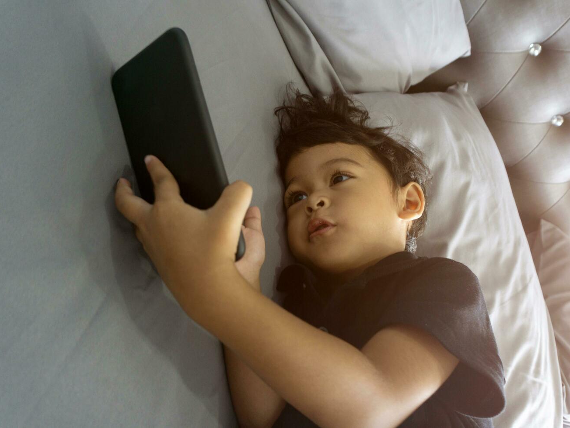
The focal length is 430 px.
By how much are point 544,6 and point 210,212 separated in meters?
1.05

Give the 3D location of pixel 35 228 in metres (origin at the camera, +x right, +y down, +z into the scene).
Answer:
(-0.20, 0.01, 0.35)

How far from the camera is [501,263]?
0.87 metres

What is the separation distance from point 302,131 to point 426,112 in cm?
37

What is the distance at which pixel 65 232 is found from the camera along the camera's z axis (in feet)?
1.23

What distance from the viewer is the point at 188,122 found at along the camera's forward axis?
1.36 feet

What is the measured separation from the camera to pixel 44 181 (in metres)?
0.37

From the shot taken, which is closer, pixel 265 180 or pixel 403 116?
pixel 265 180

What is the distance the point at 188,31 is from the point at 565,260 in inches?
44.1

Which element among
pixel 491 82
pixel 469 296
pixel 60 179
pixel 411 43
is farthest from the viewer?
pixel 491 82

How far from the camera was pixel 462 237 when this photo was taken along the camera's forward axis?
33.9 inches

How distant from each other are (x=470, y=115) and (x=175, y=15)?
807mm

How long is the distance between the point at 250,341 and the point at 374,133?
521 millimetres

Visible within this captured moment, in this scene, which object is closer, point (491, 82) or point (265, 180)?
point (265, 180)

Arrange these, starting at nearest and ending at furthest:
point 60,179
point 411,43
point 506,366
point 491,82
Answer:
1. point 60,179
2. point 506,366
3. point 411,43
4. point 491,82

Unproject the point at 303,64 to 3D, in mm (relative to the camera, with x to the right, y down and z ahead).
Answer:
(38, -298, 854)

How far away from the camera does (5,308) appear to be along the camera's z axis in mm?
324

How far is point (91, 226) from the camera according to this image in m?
0.40

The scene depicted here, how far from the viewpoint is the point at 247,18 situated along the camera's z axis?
0.70m

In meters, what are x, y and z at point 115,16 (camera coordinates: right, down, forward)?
(-0.18, -0.21, 0.46)

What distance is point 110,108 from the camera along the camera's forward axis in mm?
451

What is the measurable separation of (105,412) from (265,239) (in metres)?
0.31

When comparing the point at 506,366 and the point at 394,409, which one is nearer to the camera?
the point at 394,409
